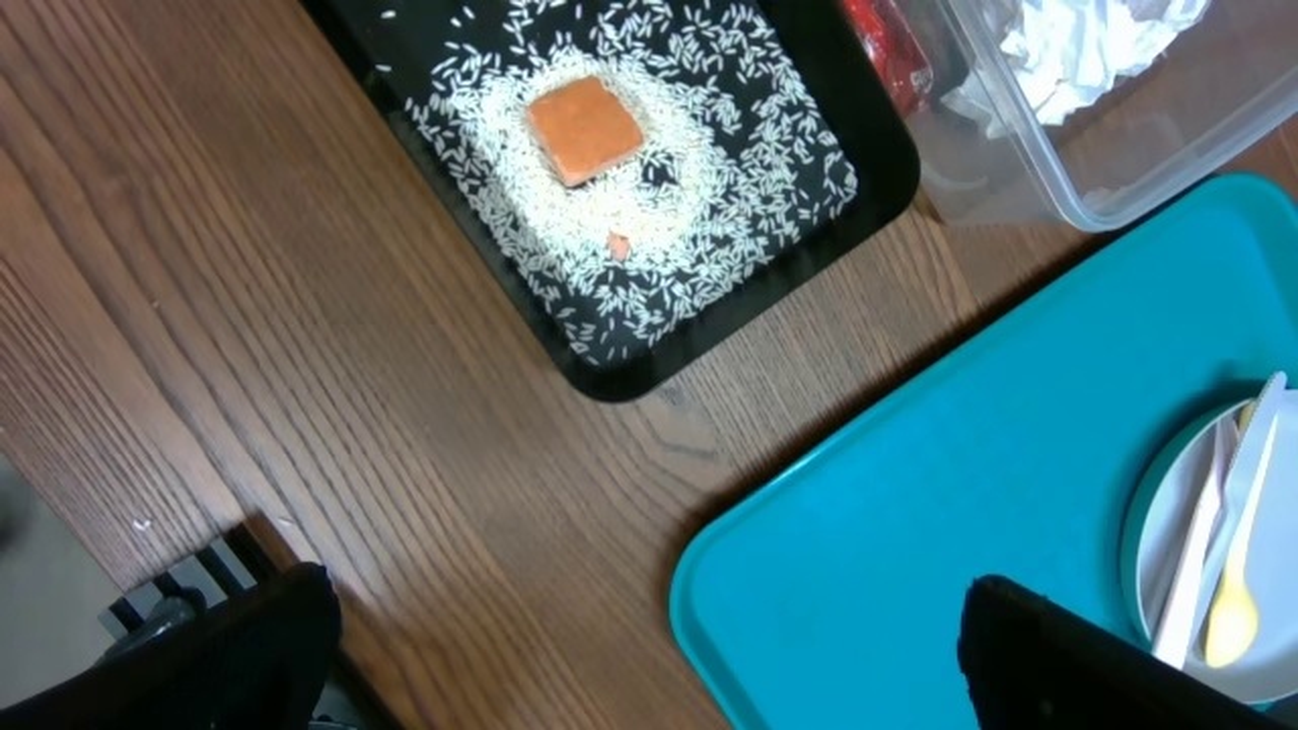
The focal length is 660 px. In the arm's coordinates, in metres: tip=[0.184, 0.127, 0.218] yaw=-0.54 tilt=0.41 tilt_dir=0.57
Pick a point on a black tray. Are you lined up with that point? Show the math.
Black tray: at (599, 366)
Where the gripper would land: (560, 393)
Offset right in the picture ≈ 0.019 m
Offset up in the picture ≈ 0.014 m
Picture right, in the arm's axes = (cos(yaw), sin(yaw)) = (cos(-0.54), sin(-0.54)) = (0.858, -0.514)
Picture up, in the arm's axes = (-sin(yaw), cos(yaw)) = (0.514, 0.858)
Move = offset right × picture right + offset up × picture up = 0.019 × (0.858, -0.514) + 0.014 × (0.514, 0.858) = (0.023, 0.002) m
Target = tip + move = (0.184, 0.127) + (0.023, 0.002) = (0.207, 0.129) m
Distance to move = √(0.023² + 0.002²) = 0.023 m
Lined up (within 0.02 m)? 0.023 ≥ 0.02, so no
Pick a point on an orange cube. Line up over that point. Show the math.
Orange cube: at (589, 124)
Where the gripper would land: (560, 393)
Offset right in the picture ≈ 0.010 m
Offset up in the picture ≈ 0.119 m
Picture right, in the arm's axes = (cos(yaw), sin(yaw)) = (cos(-0.54), sin(-0.54)) = (0.858, -0.514)
Picture up, in the arm's axes = (-sin(yaw), cos(yaw)) = (0.514, 0.858)
Move = offset right × picture right + offset up × picture up = 0.010 × (0.858, -0.514) + 0.119 × (0.514, 0.858) = (0.070, 0.097) m
Target = tip + move = (0.184, 0.127) + (0.070, 0.097) = (0.254, 0.224) m
Distance to move = √(0.070² + 0.097²) = 0.120 m
Lined up before the move (within 0.02 m)? 0.120 ≥ 0.02, so no
